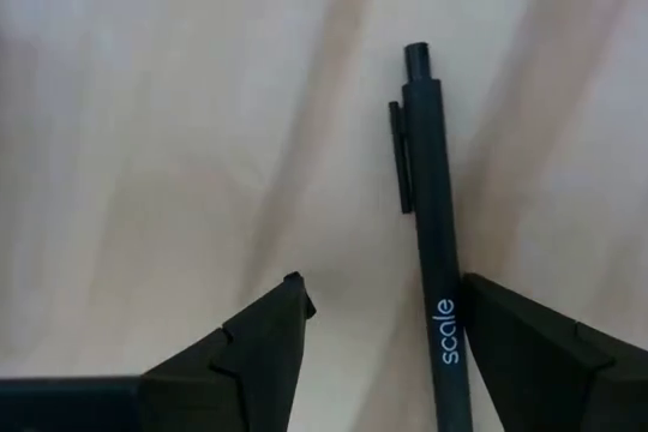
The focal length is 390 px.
Estimate the vertical offset, in the end effector's frame, from the end-effector axis to the slim matte-black pen at (438, 251). Tell me briefly.
=> Target offset 0.5 in up.
distance camera the slim matte-black pen at (438, 251)
Tell me briefly.
=> Close to 4.0 in.
Which side of the fingers is the slim matte-black pen at (438, 251) on, and how far over? Tell me briefly.
=> Something like 0.6 in to the right.
